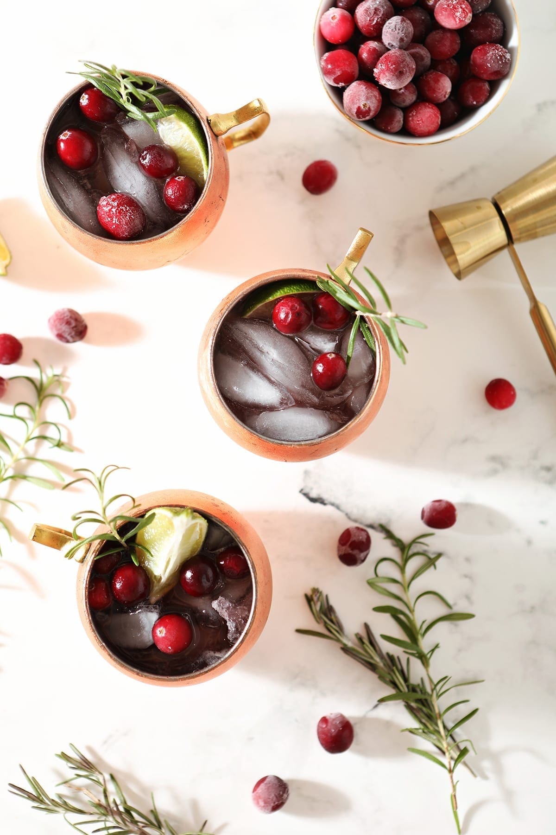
> Planning a pinch grasp on the rosemary sprig at [107, 517]: how wide is it?
about 3.3cm
> So how far is the rosemary sprig at [107, 517] from the lime slice at [169, 545]?
about 3.2cm
> The lime slice at [169, 545]: how wide?
about 2.9cm
> What would the lime slice at [169, 545] measure tip to tip?
about 4.8cm
> Now find how far the small gold handle at [240, 118] is from the ice cube at [293, 424].
about 15.1cm
> Verify: width of the copper mug at [203, 509] > 20cm?
no
> What's your best estimate of how long the ice cube at [293, 424] is?
about 4.5cm
> please estimate depth for the lime slice at [169, 545]
about 45.6cm
